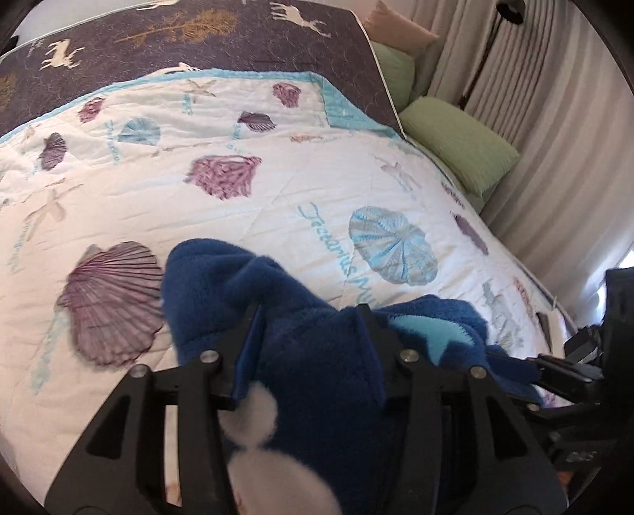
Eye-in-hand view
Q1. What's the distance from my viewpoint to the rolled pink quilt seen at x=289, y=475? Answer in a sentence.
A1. I can't find the rolled pink quilt in this picture.

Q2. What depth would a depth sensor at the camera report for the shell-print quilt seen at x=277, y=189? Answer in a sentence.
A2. It's about 11in away.

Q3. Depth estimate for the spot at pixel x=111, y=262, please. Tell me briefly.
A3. Looks like 6in.

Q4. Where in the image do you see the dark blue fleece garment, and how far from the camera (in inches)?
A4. x=206, y=285, 5in

